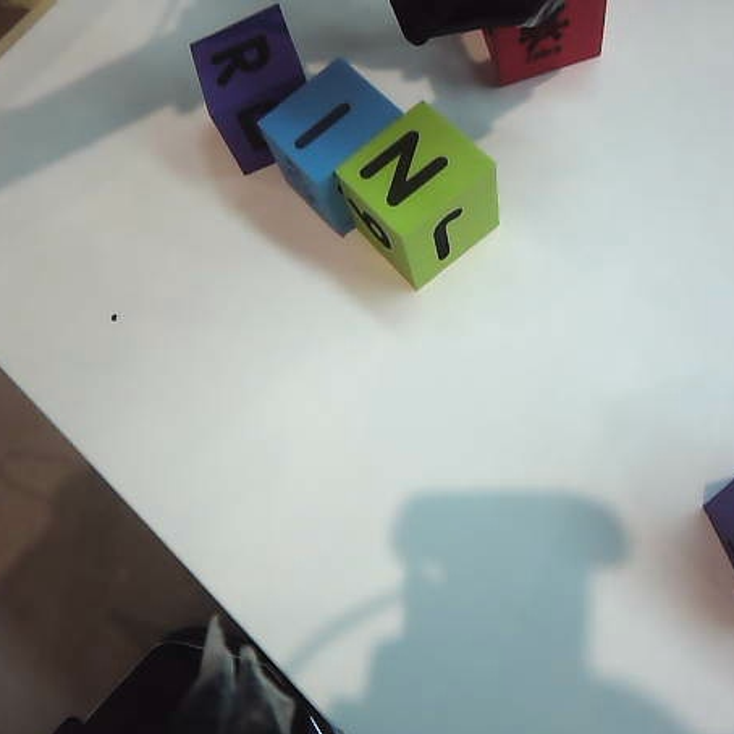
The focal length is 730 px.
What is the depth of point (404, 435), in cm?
33.1
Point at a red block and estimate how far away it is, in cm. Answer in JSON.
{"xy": [568, 39], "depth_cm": 35.6}
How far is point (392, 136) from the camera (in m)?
0.326
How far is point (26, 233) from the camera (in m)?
0.435
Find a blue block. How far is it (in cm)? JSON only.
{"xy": [337, 112], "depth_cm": 34.0}
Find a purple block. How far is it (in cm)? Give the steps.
Pixel: (248, 63)
Edges: (209, 109), (302, 72)
Span in pixels = sqrt((302 - 209)^2 + (109 - 72)^2) = 100 px
Real span: about 4.9 cm
Depth = focal length * real span / span in pixels = 730 * 4.9 / 100 = 35.8 cm
